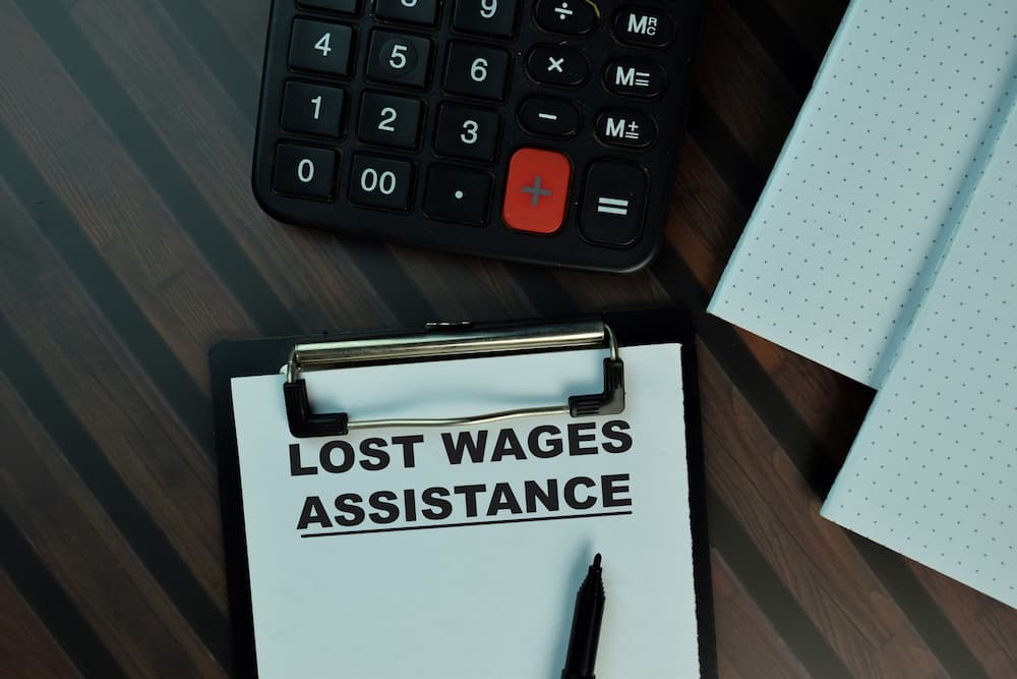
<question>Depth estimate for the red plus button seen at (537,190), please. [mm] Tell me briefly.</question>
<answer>Somewhere near 392 mm.</answer>
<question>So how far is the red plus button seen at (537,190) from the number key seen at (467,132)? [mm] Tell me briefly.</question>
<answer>Close to 30 mm.</answer>
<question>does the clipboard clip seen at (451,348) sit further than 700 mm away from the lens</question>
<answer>nope</answer>
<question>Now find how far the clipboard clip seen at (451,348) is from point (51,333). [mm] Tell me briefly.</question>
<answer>I get 139 mm.</answer>
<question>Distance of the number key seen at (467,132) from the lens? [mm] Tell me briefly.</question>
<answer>391 mm.</answer>
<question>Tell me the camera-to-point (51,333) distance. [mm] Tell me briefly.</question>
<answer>That's 413 mm.</answer>
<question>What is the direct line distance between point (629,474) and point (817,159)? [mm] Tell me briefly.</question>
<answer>Straight line: 121 mm.</answer>
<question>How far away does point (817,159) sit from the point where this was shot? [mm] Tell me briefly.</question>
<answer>Somewhere near 393 mm.</answer>
